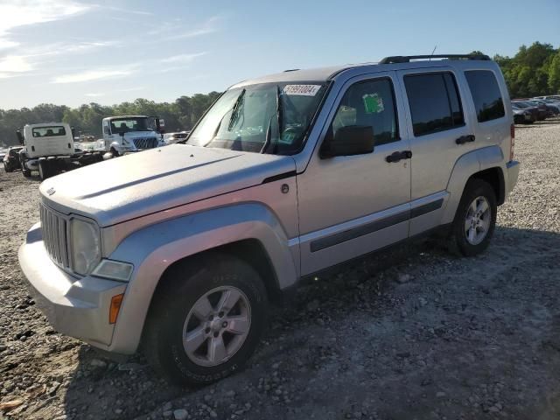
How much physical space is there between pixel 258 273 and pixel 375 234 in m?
1.16

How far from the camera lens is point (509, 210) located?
21.7 ft

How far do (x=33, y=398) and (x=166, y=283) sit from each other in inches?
50.8

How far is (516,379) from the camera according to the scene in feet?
9.14

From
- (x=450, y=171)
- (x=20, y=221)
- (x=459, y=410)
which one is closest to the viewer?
(x=459, y=410)

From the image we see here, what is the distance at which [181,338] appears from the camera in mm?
2672

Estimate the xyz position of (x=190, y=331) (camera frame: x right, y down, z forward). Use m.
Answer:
(-0.57, 0.77, 2.77)

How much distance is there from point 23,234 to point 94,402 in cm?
545

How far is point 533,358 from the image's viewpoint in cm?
300

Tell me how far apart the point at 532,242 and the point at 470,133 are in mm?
1751

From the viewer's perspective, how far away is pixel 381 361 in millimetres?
3061

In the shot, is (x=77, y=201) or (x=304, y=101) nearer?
(x=77, y=201)

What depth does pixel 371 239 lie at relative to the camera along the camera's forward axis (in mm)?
3697

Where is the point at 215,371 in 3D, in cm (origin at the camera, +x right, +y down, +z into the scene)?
(-43, 107, 287)

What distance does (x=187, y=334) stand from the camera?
2729 mm

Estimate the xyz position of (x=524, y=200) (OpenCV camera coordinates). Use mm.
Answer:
(4016, -151, 7113)

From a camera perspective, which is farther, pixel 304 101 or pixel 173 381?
pixel 304 101

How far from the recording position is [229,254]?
9.74ft

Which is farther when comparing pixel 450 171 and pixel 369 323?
pixel 450 171

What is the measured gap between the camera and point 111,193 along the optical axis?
2723 millimetres

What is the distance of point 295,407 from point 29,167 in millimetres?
17915

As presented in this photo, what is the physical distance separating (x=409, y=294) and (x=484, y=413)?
1611 mm

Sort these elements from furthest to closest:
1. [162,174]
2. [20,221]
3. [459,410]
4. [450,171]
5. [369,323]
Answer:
1. [20,221]
2. [450,171]
3. [369,323]
4. [162,174]
5. [459,410]
